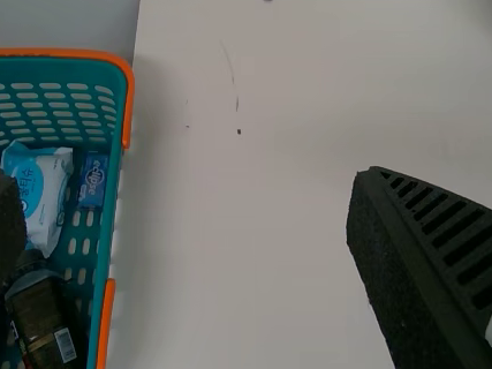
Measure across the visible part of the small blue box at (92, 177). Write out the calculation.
Physical size ≈ 7.6 cm
Endpoints: (89, 208), (95, 154)
Size in the image = √((95 − 89)² + (208 − 154)²) = 54 px
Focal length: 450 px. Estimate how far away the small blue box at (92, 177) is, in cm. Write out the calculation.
Distance = focal length × physical size ÷ size in the image = 450 × 7.6 ÷ 54 = 63.3 cm
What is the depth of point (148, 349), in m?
0.40
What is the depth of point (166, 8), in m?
0.59
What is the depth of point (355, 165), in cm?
48.7
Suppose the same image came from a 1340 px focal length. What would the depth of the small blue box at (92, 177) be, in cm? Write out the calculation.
Distance = focal length × physical size ÷ size in the image = 1340 × 7.6 ÷ 54 = 188.6 cm
